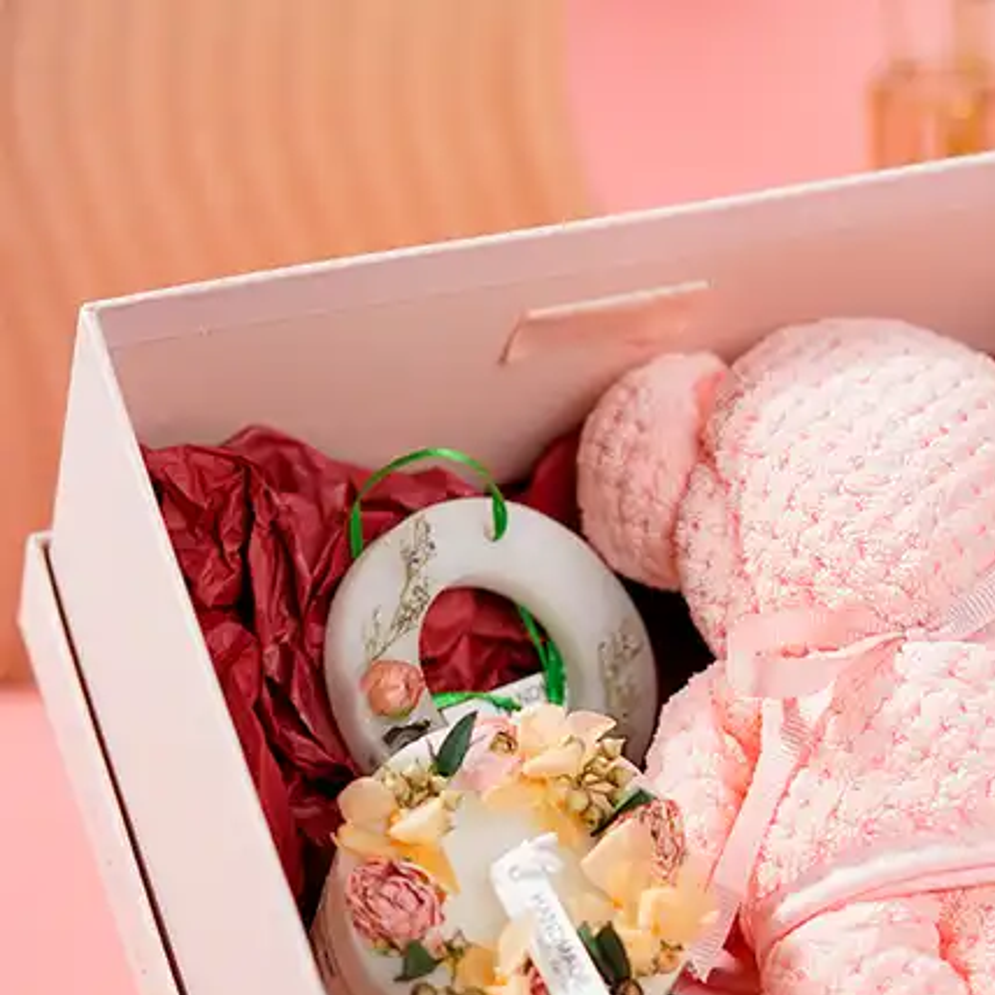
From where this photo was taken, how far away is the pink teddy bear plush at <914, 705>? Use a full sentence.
From the viewpoint of this photo, the pink teddy bear plush at <914, 705> is 76.6 centimetres away.
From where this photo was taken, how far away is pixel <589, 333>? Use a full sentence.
From the viewpoint of this photo, pixel <589, 333> is 81.8 centimetres away.
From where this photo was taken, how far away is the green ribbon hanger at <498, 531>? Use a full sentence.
From the viewpoint of this photo, the green ribbon hanger at <498, 531> is 80.2 centimetres away.
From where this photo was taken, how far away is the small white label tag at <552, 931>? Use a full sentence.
From the viewpoint of this photo, the small white label tag at <552, 931> is 72.4 centimetres away.
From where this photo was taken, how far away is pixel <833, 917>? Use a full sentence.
From the viewpoint of this photo, pixel <833, 917> is 75.1 centimetres away.
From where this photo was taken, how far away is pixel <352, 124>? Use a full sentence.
From the viewpoint of this photo, pixel <352, 124> is 89.2 centimetres away.
